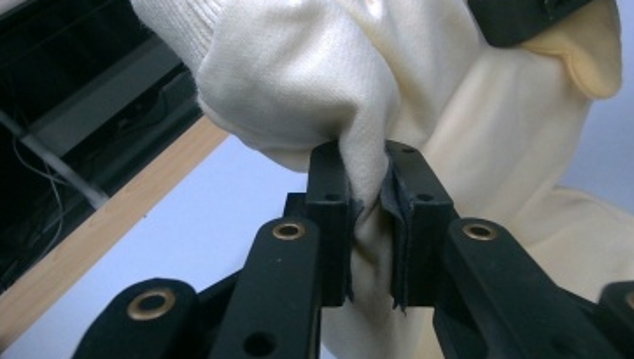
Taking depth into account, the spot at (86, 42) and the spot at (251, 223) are 1.57 m apart.
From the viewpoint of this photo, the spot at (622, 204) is 0.20 m away.
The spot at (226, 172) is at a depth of 0.34 m.
